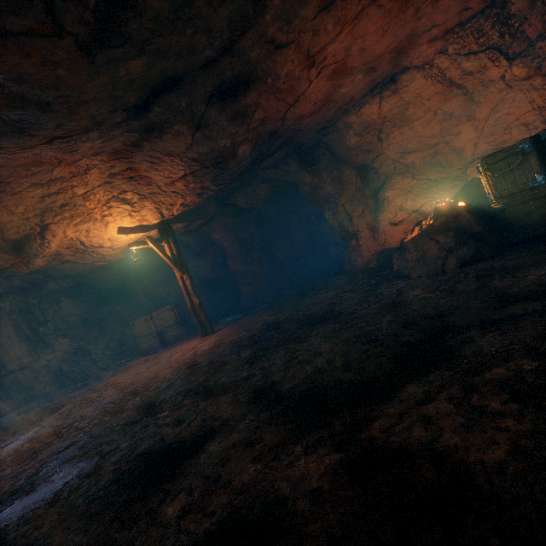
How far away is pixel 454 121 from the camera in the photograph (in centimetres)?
829

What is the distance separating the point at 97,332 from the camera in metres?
15.6

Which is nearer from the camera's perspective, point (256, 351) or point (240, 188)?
point (256, 351)

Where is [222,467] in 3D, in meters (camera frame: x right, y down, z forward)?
(-0.42, 1.60, 2.24)

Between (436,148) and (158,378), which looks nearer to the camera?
(158,378)

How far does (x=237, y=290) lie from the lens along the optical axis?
15.9 meters

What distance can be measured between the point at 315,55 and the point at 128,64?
342 centimetres

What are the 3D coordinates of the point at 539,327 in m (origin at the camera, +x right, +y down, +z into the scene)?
(2.21, 0.45, 2.26)

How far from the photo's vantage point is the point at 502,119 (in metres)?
7.51

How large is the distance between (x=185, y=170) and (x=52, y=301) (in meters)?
11.9

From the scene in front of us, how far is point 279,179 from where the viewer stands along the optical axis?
11.3 meters

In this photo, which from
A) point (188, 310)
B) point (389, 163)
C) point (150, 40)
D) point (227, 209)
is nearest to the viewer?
point (150, 40)

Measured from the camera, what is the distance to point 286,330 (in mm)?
6488

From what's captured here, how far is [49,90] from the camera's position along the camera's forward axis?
3.66m

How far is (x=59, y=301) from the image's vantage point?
14.1 meters

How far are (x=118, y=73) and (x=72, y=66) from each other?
0.62 meters

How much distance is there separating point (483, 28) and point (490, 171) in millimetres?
3599

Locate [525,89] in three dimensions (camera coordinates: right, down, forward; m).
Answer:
(6.25, -4.56, 6.77)

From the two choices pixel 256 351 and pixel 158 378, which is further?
pixel 158 378

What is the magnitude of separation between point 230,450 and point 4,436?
850 cm

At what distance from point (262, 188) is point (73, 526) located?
1130 cm

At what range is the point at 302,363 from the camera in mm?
3811

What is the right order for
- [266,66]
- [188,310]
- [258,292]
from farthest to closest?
[188,310]
[258,292]
[266,66]
